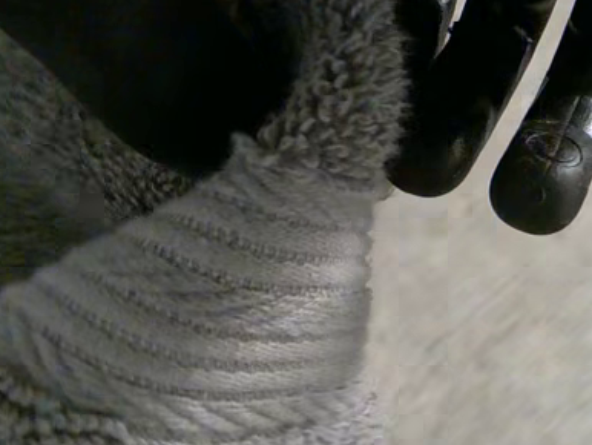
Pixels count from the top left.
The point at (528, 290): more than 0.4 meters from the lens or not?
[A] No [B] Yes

B

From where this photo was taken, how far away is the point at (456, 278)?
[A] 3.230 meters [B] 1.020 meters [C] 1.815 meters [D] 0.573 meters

D

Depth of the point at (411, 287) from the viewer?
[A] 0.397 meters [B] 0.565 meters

B

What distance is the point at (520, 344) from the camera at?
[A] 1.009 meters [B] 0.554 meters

B

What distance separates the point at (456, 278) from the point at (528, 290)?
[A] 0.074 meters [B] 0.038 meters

A

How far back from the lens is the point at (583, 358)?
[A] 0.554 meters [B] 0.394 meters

A

